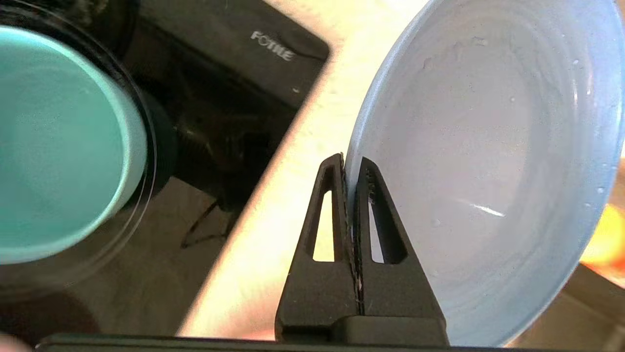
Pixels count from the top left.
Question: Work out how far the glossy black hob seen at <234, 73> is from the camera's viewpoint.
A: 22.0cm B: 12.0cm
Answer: A

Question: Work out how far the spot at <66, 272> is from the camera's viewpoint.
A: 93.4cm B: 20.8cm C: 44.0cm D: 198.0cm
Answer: B

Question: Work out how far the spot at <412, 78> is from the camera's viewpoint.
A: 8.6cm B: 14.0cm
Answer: B

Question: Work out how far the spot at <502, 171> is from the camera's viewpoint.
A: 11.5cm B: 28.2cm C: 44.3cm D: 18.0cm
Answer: D

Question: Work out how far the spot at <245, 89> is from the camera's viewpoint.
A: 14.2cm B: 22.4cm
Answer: B

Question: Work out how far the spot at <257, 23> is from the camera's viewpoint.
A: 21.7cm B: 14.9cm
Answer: A

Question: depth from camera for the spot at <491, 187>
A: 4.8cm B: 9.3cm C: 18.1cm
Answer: C

